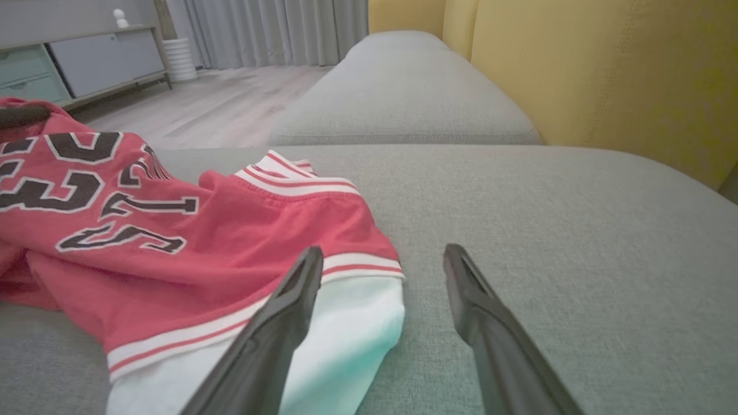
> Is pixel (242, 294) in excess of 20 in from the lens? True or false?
False
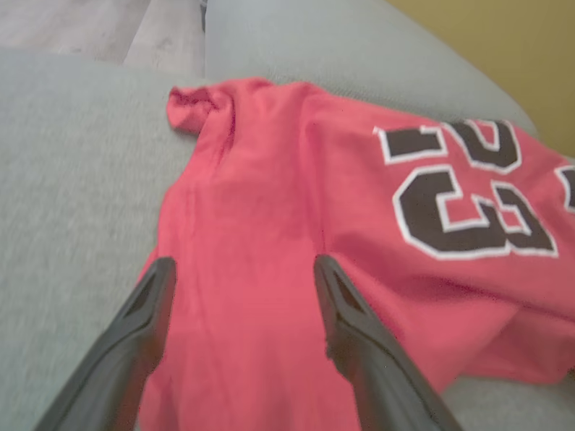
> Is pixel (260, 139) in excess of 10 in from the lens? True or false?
False
